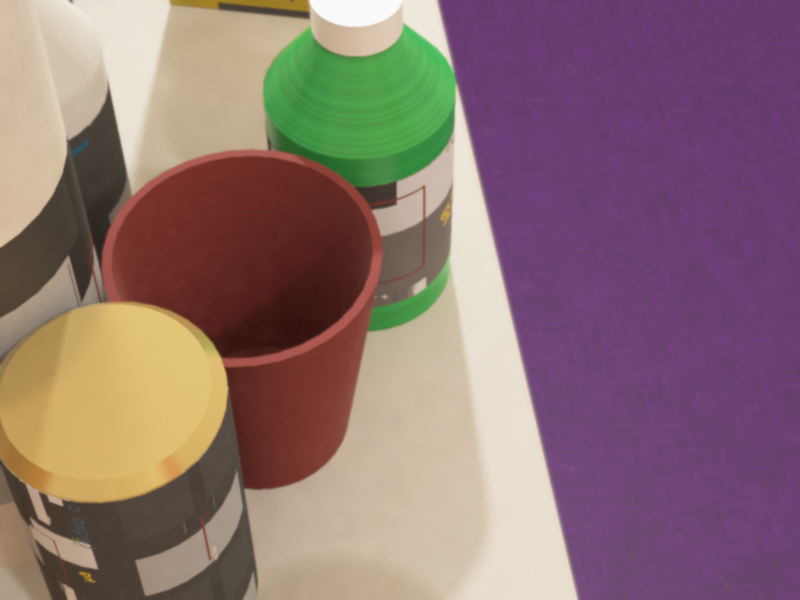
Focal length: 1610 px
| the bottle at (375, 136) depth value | 52.4 cm. |
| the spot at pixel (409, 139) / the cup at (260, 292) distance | 8.6 cm. |
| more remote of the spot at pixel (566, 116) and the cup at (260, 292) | The spot at pixel (566, 116). |
